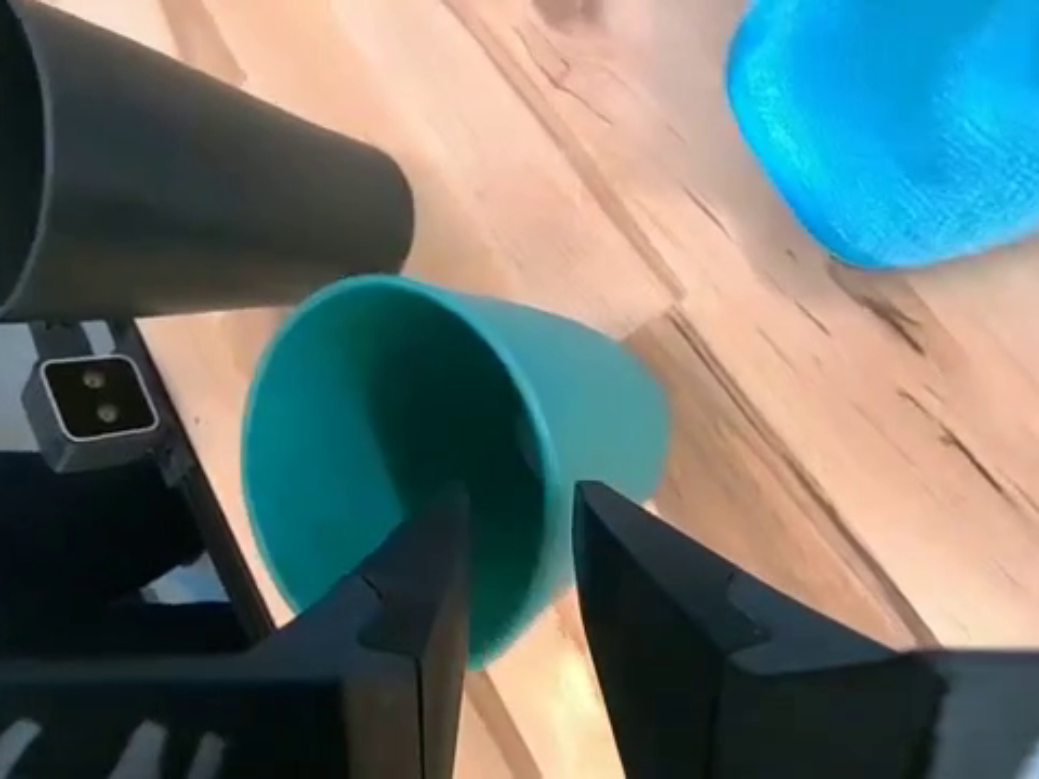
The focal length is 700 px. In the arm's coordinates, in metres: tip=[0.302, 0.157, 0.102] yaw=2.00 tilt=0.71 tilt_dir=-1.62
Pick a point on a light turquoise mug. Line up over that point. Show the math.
Light turquoise mug: at (431, 388)
Spot straight below the gripper: (735, 438)
Gap right in the picture: about -0.064 m
Gap up in the picture: about 0.014 m
Picture right, in the arm's axes = (cos(yaw), sin(yaw)) = (cos(2.00), sin(2.00)) = (-0.416, 0.909)
Picture up, in the arm's axes = (-sin(yaw), cos(yaw)) = (-0.909, -0.416)
Move = gap right * picture right + gap up * picture up = -0.064 * (-0.416, 0.909) + 0.014 * (-0.909, -0.416) = (0.014, -0.064) m
New position = tip + move = (0.302, 0.157) + (0.014, -0.064) = (0.316, 0.093) m
Distance to move = sqrt(0.014^2 + (-0.064)^2) = 0.066 m
Lined up before moving (within 0.02 m)? 0.066 >= 0.02, so no
